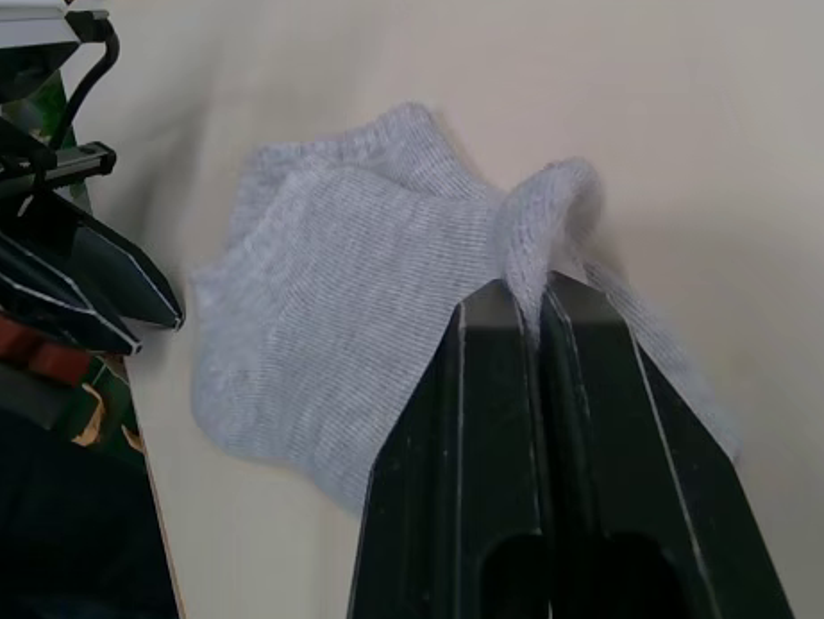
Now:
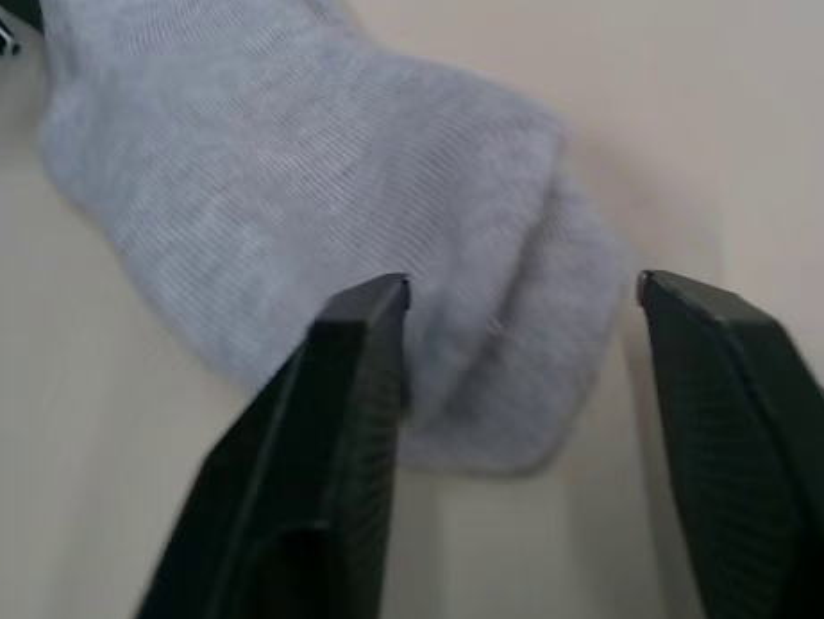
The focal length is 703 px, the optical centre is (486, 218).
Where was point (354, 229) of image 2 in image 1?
hidden
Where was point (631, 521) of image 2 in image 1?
out of view
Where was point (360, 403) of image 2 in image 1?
on the gripper
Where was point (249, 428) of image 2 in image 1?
on the gripper
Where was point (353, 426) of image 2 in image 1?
on the gripper
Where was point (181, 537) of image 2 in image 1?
on the gripper
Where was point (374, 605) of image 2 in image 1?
on the gripper
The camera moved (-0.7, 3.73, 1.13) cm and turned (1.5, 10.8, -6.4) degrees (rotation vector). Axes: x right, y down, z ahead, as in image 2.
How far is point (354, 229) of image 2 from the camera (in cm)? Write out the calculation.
Same point in image 1: hidden, so can't triangulate
Depth by eye ≈ 12.1 cm
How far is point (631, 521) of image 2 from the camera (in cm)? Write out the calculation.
Same point in image 1: out of view, so can't triangulate
Depth by eye ≈ 9.4 cm
